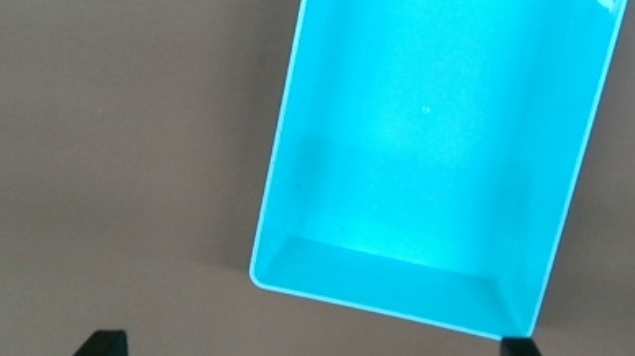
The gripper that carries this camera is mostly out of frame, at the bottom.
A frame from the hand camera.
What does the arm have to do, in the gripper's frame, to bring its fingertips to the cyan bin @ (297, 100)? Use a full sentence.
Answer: To land the fingertips on the cyan bin @ (297, 100), translate the gripper 3.9 cm to the left, 2.9 cm up and 38.0 cm forward.
